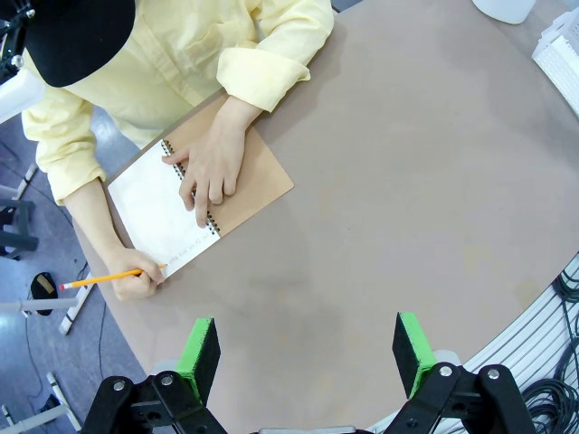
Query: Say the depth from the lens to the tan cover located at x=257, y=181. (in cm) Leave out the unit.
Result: 49.9
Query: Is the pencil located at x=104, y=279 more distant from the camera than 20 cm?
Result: yes
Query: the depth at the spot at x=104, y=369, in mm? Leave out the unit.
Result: 1470
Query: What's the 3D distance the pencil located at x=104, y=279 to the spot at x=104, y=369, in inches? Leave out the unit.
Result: 56.3
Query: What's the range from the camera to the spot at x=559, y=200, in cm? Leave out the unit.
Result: 41.3
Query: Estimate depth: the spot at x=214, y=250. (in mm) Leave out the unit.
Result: 498
